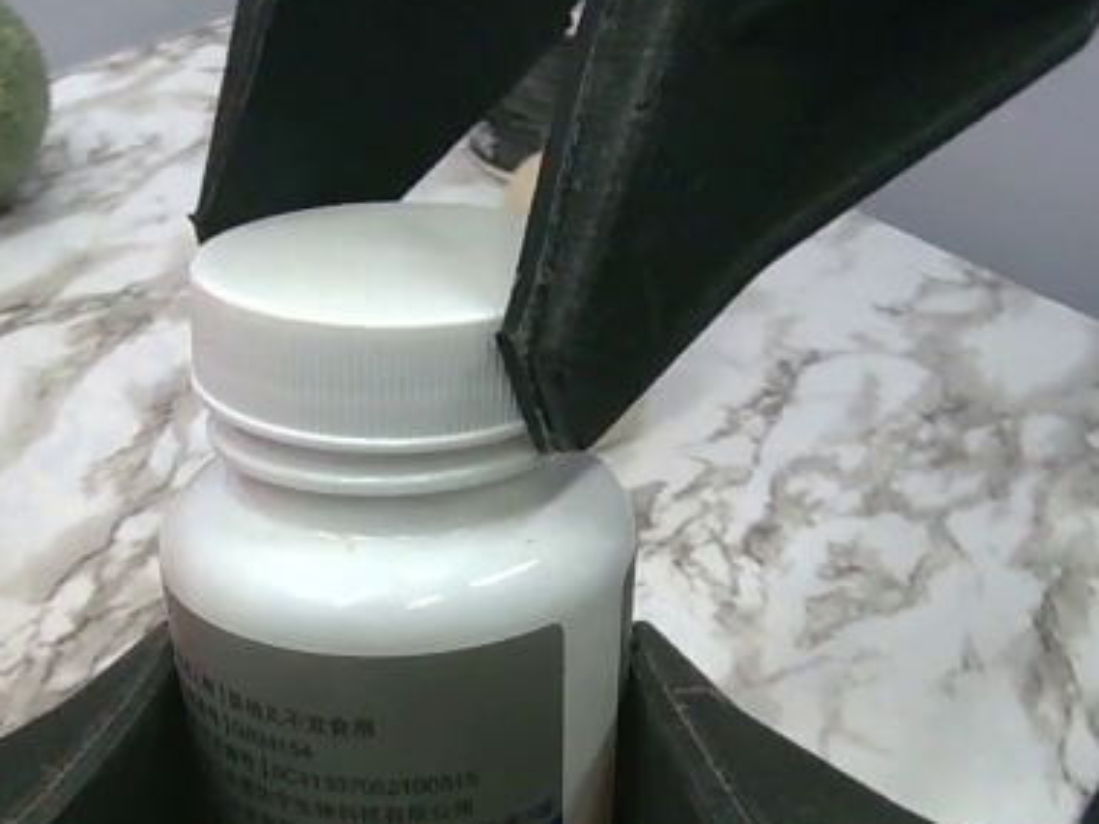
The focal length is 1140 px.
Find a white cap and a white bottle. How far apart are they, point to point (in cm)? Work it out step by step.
White cap: at (346, 320), depth: about 9.3 cm
White bottle: at (395, 581), depth: about 9.9 cm
Offset in the image plane: about 2.2 cm
Depth offset = 9.9 - 9.3 = 0.6 cm
Distance = sqrt(offset in the image plane^2 + depth offset^2) = sqrt(2.2^2 + 0.6^2) = 2.3 cm
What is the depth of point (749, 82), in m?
0.098
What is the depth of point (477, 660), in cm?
10.1
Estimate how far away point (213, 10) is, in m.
0.813
